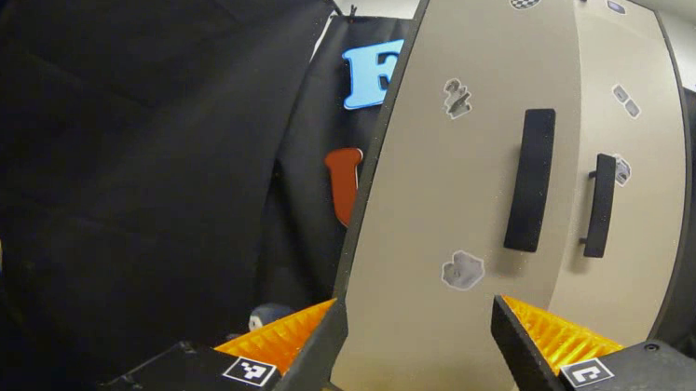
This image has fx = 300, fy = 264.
the spot at <662, 95> camera depth (inches) = 10
viewer distance to the spot at <644, 259> (inches) = 10
camera depth of the spot at <295, 222> (inches) = 43
lens-to-spot at <214, 77> distance (inches) = 30
the spot at <329, 57> range from camera (inches) = 45
the spot at <214, 77> → the spot at <368, 122> length (inches) = 23
